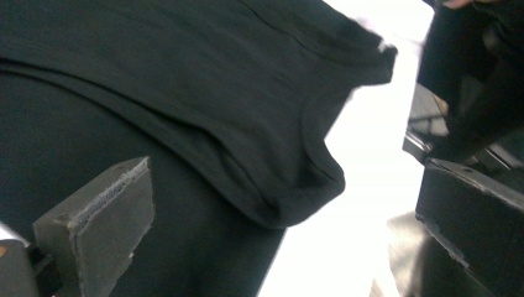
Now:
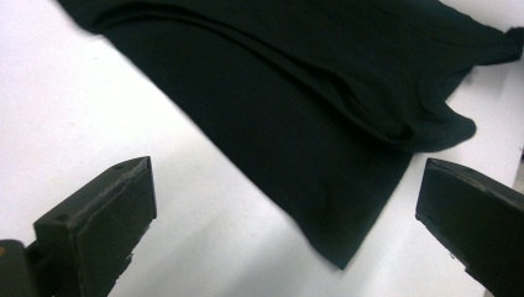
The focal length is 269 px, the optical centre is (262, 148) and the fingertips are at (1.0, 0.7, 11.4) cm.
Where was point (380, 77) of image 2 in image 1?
[259, 120]
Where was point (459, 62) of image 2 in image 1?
[343, 86]
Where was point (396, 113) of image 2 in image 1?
[274, 166]
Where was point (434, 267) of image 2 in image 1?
out of view
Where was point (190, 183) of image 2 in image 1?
out of view
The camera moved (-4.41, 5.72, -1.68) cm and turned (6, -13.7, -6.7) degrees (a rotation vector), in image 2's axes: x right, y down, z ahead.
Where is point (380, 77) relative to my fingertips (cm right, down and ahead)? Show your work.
Same point in image 1: (259, 120)
Lens distortion: small
Corrected for the turn = (259, 120) rotated by (-6, 13.7, 6.7) degrees = (326, 152)
Shift in y = 152 - 77 = 75 px
Pixels from centre = 152 - 148 = 4 px
Depth = (focal length * move down - pixels from centre * move ahead) / shift = (269 * 5.72 - 4 * (-1.68)) / 75 = (1538.68 - (-6.72)) / 75 = 1545.4 / 75 = 20.6 cm
Right of the camera = (x - centre x) * depth / focal length = (380 - 262) * 20.6 / 269 = 9.0 cm
Down from the camera = (y - centre y) * depth / focal length = (77 - 148) * 20.6 / 269 = -5.4 cm
From the fingertips = (right, down, depth) - fingertips = (9.0, -5.4, 20.6) - (1.0, 0.7, 11.4) = (8.0, -6.1, 9.2) cm
Would closing now pinch that exact spot? no
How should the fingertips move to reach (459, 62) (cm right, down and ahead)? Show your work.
Same point in image 1: (343, 86)
Lens distortion: small
Corrected for the turn = (343, 86) rotated by (-6, 13.7, 6.7) degrees = (424, 125)
Shift in y = 125 - 62 = 63 px
Pixels from centre = 125 - 148 = -23 px
Depth = (focal length * move down - pixels from centre * move ahead) / shift = (269 * 5.72 - (-23) * (-1.68)) / 63 = (1538.68 - 38.64) / 63 = 1500.04 / 63 = 23.8 cm
Right of the camera ~ 17.6 cm
Down from the camera ~ -7.7 cm
From the fingertips = (right, down, depth) - fingertips = (17.6, -7.7, 23.8) - (1.0, 0.7, 11.4) = (16.6, -8.4, 12.4) cm
Would closing now pinch that exact spot? no
